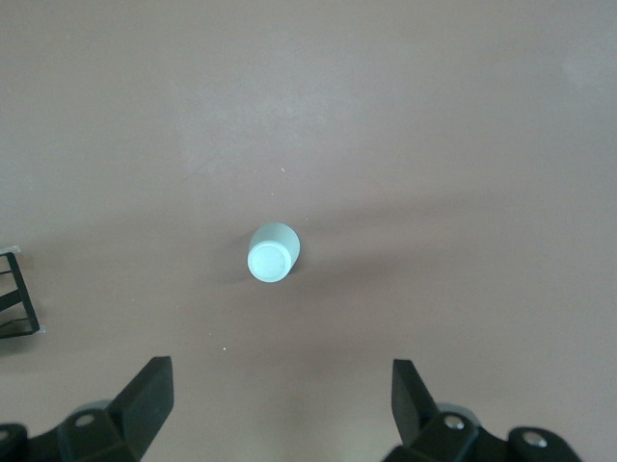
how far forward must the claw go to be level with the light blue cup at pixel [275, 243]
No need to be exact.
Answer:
The light blue cup at pixel [275, 243]: 13 in.
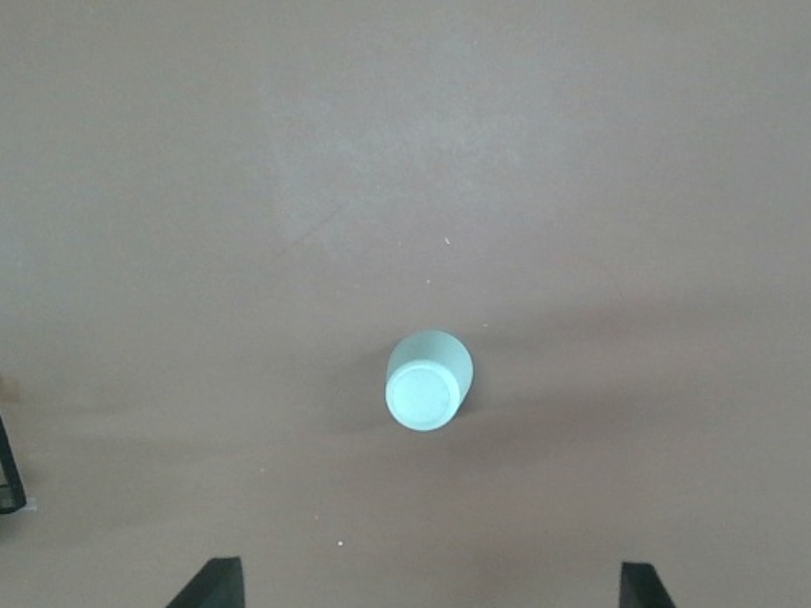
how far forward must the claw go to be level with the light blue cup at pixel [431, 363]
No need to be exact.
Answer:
The light blue cup at pixel [431, 363]: 13 in.
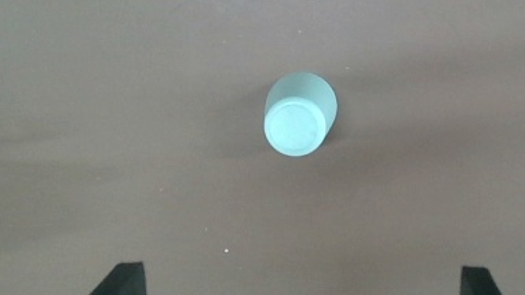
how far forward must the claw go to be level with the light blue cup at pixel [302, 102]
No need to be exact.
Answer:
The light blue cup at pixel [302, 102]: 13 in.
